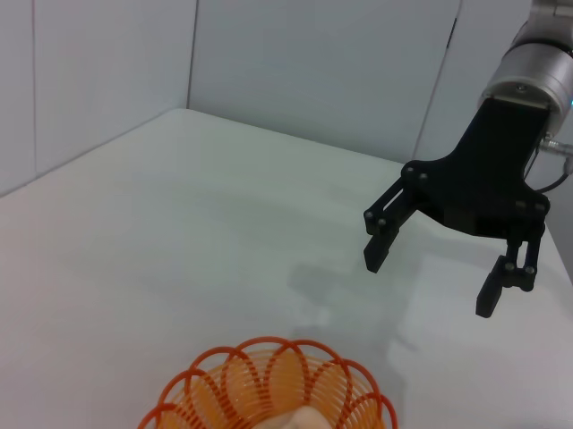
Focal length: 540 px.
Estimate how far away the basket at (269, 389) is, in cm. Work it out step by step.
Physical size ≈ 13.0 cm
Opposite edges: (168, 382), (376, 382)
Apparent size = 376 − 168 = 208 px
Distance from the camera = focal length × physical size ÷ apparent size = 540 × 13.0 ÷ 208 = 33.8 cm
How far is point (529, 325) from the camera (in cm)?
52.3
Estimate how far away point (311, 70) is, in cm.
84.6
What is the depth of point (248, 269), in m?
0.51
